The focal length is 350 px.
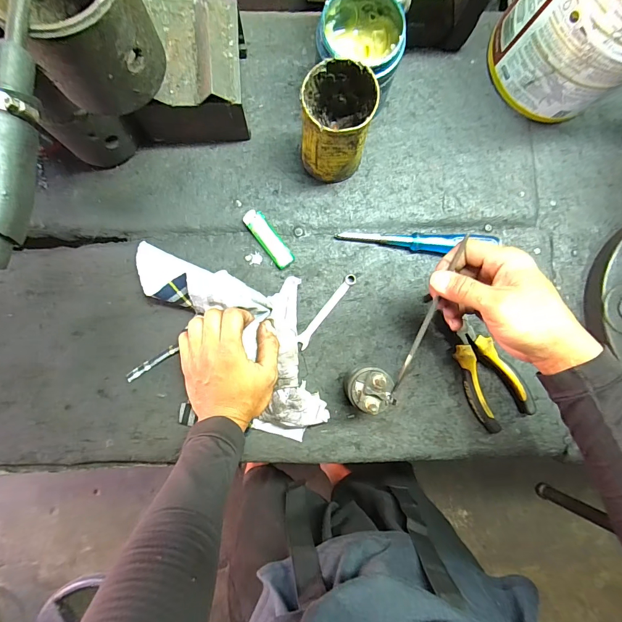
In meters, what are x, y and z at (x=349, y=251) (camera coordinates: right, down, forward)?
(0.049, -0.075, 0.441)

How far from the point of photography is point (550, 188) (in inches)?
17.99

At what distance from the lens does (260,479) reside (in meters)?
0.737

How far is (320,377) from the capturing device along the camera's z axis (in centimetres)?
43.6

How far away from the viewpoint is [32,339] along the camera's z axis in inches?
17.11

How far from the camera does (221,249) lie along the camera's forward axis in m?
0.438

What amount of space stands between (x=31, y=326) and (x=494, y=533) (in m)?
1.530

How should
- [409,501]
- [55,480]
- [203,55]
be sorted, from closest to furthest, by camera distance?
1. [203,55]
2. [409,501]
3. [55,480]

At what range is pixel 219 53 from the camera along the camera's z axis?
0.361 metres

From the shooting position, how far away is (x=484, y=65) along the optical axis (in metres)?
0.461

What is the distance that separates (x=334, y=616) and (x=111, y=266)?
431mm

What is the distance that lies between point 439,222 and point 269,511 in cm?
52.8

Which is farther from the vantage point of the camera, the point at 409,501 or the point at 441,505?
the point at 441,505

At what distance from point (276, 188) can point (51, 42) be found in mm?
253

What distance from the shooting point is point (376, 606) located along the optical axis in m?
0.309

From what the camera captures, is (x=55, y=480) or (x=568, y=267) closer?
(x=568, y=267)

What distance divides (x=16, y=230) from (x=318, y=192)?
0.317m

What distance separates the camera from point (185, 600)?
242 mm

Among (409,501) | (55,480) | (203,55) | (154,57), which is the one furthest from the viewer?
(55,480)

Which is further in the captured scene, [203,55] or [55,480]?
[55,480]

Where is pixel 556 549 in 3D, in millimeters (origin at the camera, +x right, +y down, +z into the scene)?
(870, 846, 1244)

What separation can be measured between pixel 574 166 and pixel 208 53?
0.466 m

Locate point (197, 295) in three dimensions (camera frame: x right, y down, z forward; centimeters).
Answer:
(-12.8, -1.7, 39.6)
